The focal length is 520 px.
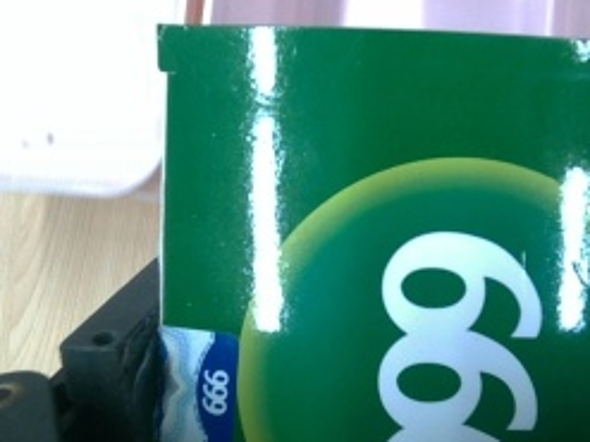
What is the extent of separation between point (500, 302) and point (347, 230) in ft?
0.074

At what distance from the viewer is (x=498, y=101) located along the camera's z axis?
0.066 m

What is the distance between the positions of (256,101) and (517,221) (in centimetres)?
3.8

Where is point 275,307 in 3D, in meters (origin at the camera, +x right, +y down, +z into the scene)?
(-0.002, 0.012, 0.071)

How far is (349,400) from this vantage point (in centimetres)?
7.0

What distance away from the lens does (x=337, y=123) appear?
0.228ft

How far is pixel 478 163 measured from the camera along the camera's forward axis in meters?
0.066

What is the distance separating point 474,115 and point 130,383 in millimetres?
57

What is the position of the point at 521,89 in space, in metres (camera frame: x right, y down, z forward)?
(0.030, -0.017, 0.065)

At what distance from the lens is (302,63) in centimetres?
7.0

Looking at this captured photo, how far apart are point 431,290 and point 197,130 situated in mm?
38

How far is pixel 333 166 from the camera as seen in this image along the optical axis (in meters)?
0.070

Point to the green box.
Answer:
(452, 285)

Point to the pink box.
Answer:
(22,70)

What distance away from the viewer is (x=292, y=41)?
7.0 centimetres

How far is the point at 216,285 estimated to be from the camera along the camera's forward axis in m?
0.074
